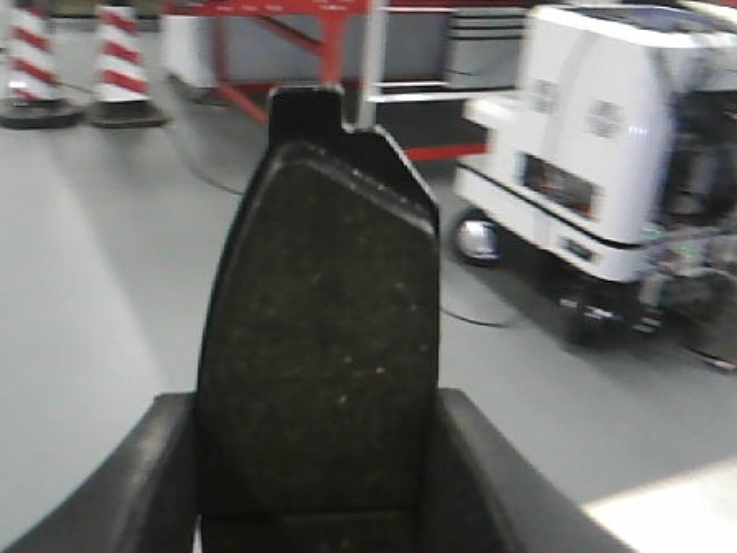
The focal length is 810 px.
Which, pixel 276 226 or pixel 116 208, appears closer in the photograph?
pixel 276 226

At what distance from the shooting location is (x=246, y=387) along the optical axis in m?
0.120

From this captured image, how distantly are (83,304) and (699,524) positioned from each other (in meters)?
1.959

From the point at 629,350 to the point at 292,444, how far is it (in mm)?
2306

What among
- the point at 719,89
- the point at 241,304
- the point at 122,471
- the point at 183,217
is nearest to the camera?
the point at 122,471

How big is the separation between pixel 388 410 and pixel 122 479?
4.1 cm

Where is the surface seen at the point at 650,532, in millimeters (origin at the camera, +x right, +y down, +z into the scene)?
(155, 141, 472)

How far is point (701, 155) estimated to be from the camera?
7.032 ft

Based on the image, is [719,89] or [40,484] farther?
[719,89]

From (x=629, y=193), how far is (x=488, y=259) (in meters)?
0.674

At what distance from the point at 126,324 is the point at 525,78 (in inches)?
49.95

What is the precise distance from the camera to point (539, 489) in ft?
0.320

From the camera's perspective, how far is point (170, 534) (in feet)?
0.331

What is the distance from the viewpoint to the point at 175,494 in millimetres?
105

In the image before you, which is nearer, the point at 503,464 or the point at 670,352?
the point at 503,464

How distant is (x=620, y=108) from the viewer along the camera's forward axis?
1.990 m

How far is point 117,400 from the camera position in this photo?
1.822m

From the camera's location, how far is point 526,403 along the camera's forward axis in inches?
79.90

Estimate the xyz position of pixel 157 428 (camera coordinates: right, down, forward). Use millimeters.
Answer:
(-29, 21, 111)

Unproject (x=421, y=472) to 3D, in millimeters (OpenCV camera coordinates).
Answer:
(8, 29, 122)

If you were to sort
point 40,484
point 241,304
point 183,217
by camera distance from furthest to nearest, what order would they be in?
point 183,217 > point 40,484 > point 241,304

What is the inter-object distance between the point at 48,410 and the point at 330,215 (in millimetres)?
1809

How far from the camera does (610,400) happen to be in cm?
207.8
